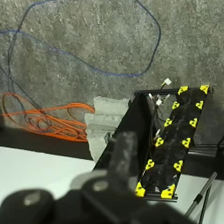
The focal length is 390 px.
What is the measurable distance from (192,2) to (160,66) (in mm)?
365

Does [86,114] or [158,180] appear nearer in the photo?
[158,180]

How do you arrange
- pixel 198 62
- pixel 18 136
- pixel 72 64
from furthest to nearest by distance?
pixel 18 136, pixel 72 64, pixel 198 62

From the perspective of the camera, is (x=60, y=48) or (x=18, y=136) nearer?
(x=60, y=48)

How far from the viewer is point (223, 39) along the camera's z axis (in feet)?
5.274

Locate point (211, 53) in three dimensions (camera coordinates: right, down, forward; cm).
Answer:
(43.4, -25.7, 167.0)

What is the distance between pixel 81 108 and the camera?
2.167m

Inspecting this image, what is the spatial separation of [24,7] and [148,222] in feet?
6.455

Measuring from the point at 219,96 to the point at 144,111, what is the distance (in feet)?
1.201

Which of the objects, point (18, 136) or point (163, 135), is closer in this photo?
point (163, 135)

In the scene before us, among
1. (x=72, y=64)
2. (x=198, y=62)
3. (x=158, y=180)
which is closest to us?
(x=158, y=180)

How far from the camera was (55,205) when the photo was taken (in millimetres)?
116

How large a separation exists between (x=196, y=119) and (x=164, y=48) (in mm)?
377

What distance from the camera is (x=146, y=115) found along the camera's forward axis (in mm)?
1868

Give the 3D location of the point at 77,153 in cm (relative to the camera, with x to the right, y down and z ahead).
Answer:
(-17.7, 22.2, 216.7)

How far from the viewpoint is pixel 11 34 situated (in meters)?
2.074

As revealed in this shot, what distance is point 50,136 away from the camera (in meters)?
2.335

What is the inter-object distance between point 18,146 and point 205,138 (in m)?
1.056

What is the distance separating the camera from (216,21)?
61.84 inches

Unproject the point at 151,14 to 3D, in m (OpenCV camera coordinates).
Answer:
(0.171, -0.427, 1.682)

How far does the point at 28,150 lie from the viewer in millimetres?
2269

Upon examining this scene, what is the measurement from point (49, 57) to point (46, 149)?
52.3cm

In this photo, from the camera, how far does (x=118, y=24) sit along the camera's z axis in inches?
70.11
